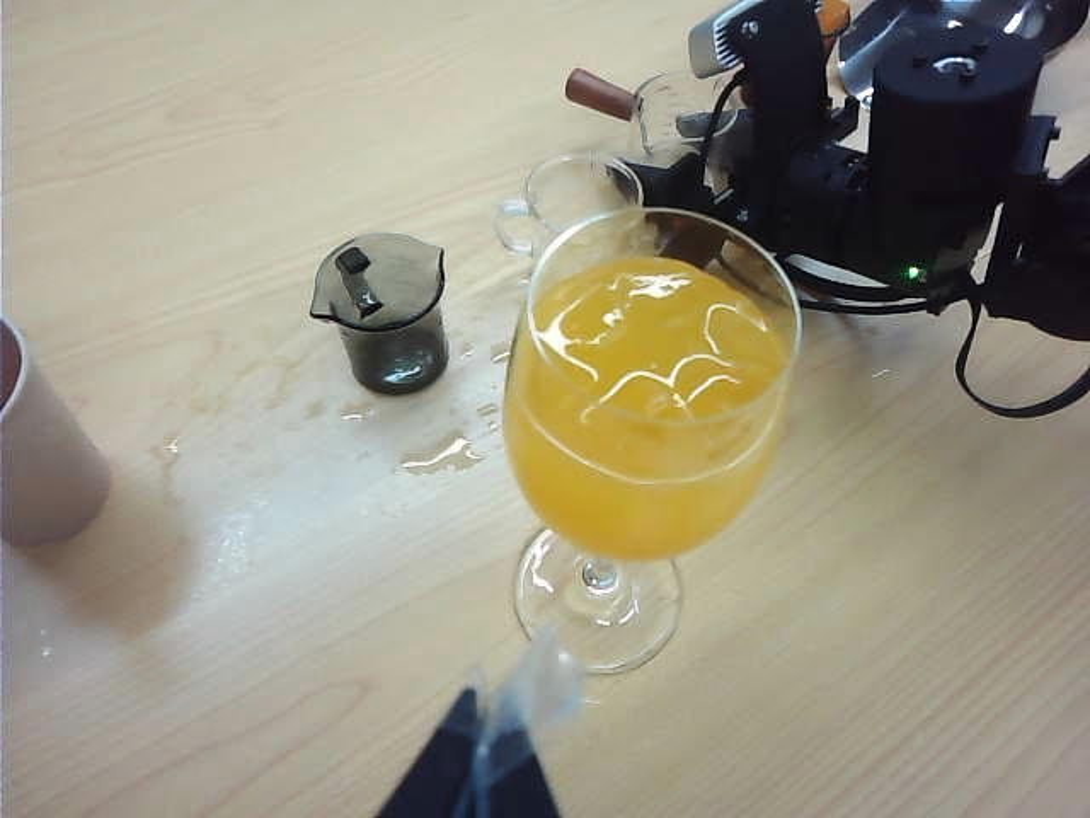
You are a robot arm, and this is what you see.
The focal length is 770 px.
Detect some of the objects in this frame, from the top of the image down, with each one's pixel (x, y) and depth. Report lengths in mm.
1. clear glass cup: [562, 191]; 481 mm
2. clear glass cup: [634, 450]; 171 mm
3. pink cup: [53, 479]; 323 mm

